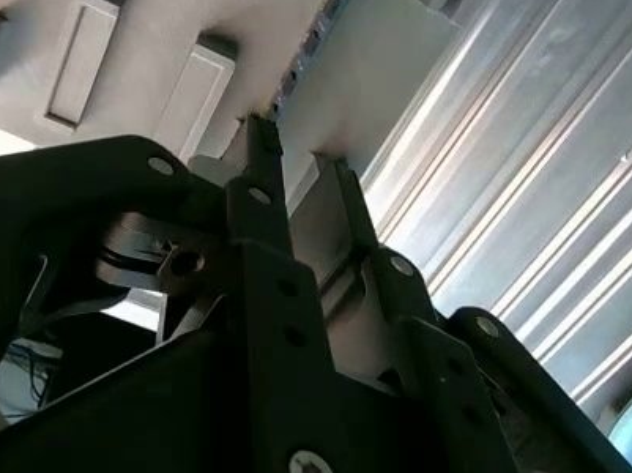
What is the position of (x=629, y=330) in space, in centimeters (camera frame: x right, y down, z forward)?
(16.5, 4.9, 35.1)

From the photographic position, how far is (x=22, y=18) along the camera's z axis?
0.228 m

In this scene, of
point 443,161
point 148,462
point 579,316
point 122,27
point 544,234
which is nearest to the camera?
point 148,462

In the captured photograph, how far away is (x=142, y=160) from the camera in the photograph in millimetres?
109

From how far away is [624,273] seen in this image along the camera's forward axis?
329 mm

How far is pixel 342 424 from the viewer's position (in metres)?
0.077

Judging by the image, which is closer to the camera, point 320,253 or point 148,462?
point 148,462

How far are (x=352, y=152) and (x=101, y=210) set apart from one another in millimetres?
188

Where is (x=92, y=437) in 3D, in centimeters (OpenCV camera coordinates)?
(-2.4, 2.2, 6.5)

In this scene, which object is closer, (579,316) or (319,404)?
(319,404)

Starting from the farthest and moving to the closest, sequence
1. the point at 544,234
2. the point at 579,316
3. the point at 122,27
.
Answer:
1. the point at 579,316
2. the point at 544,234
3. the point at 122,27

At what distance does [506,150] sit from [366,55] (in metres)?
0.080

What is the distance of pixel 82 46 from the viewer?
0.227 m

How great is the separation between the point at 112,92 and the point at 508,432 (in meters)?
0.199

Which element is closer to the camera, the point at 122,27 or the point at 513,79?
the point at 122,27

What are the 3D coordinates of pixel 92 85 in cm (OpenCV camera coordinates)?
(-8.8, -5.9, 23.7)

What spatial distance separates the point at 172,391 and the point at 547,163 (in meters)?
0.252

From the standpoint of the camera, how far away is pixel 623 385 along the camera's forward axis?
1.221 feet

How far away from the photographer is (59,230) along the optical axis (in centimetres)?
8.9

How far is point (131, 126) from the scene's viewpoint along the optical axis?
0.839 ft

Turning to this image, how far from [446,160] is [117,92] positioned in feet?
0.480

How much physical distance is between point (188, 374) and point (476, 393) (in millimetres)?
44

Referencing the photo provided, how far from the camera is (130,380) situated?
0.074 meters
